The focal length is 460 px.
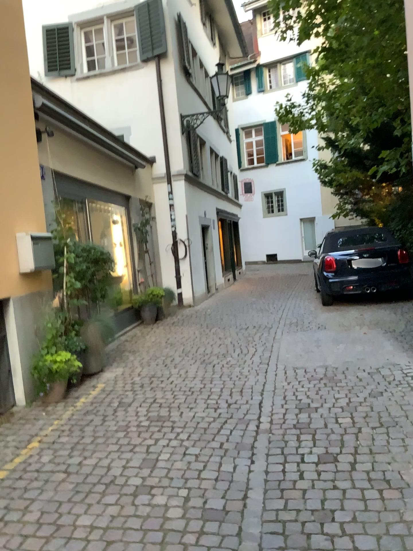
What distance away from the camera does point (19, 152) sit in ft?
14.2

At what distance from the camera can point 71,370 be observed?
432cm

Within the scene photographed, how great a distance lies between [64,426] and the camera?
362 cm

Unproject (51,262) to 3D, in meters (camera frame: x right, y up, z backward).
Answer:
(-1.53, 0.07, -4.58)

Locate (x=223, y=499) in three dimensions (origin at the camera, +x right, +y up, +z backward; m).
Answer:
(0.10, -1.21, -2.43)

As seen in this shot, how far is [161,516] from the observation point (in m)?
2.31

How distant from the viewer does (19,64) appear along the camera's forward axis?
4391 millimetres

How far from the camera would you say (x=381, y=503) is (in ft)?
7.44

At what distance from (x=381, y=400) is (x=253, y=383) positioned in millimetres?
1216

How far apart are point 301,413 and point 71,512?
71.7 inches

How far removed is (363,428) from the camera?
10.3 ft

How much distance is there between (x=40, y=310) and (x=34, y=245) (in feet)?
2.03

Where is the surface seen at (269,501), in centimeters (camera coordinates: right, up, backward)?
(33, -120, -238)

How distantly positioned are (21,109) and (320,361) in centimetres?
390

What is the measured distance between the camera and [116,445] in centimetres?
319

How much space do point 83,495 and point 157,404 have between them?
4.68 ft

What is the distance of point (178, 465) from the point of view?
284 cm
